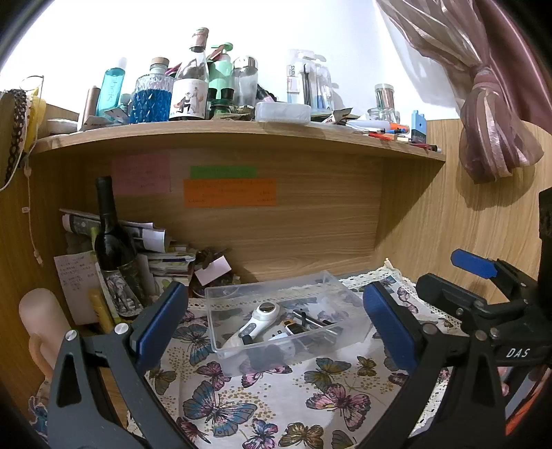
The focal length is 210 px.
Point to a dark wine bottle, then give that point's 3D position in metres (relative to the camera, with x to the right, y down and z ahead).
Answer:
(112, 249), at (-0.240, 0.038, 0.240)

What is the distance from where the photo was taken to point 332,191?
52.2 cm

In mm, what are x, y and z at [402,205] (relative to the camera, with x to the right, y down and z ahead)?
(330, -46, 485)

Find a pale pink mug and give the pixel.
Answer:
(40, 321)

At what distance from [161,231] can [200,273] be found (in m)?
0.128

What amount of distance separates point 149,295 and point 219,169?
295mm

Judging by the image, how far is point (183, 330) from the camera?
1.059 ft

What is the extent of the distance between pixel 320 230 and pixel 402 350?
0.485m

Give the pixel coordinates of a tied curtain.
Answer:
(490,114)

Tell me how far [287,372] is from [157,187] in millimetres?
435

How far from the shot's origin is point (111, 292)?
243 millimetres

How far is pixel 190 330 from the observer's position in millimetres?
328

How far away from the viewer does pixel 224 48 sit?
30.6 cm

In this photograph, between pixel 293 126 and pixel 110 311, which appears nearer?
pixel 293 126

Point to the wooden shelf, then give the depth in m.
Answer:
(242,130), 0.226 m

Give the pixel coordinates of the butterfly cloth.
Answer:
(276, 408)

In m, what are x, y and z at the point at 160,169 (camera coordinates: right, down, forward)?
(-0.249, -0.115, 0.397)

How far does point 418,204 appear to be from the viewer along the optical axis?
0.431 metres

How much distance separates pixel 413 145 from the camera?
0.306m

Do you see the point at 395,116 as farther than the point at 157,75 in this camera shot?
Yes

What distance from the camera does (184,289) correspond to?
0.102 metres

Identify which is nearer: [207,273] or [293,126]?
[293,126]
